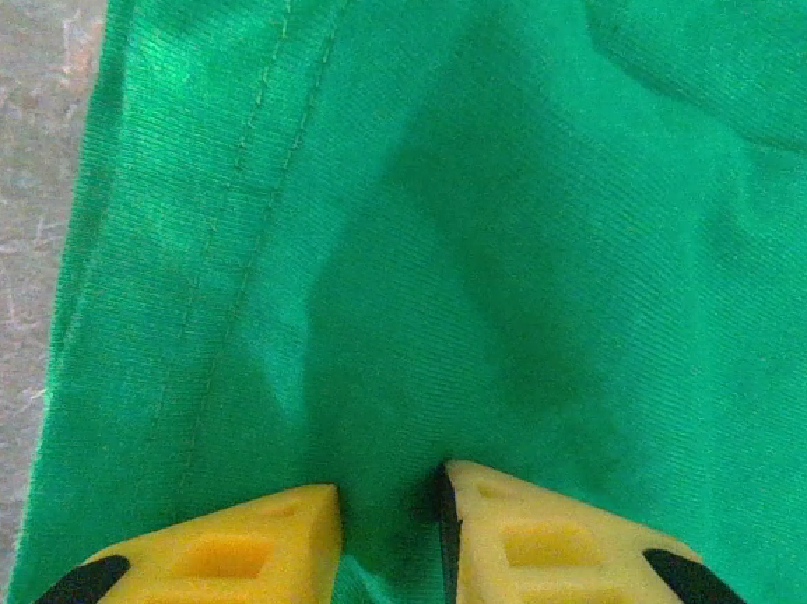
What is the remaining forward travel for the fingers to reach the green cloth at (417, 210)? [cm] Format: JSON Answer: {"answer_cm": 1}
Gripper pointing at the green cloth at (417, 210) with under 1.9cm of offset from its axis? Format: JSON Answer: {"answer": false}
